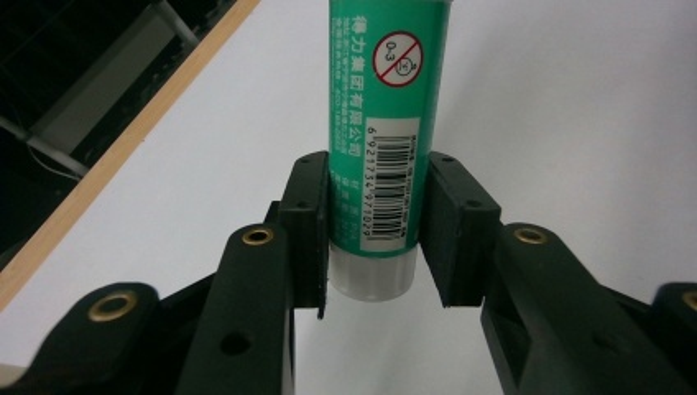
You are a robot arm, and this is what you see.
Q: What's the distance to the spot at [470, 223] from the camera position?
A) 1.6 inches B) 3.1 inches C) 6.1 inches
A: B
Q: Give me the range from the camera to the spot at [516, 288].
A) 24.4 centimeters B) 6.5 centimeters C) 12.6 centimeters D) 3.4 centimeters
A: B
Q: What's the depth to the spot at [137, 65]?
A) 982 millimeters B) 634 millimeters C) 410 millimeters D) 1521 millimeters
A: D
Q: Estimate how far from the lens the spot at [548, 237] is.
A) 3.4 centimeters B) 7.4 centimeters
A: B
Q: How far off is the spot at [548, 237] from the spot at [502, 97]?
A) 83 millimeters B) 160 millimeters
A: B
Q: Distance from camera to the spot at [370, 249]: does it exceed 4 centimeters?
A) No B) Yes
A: B
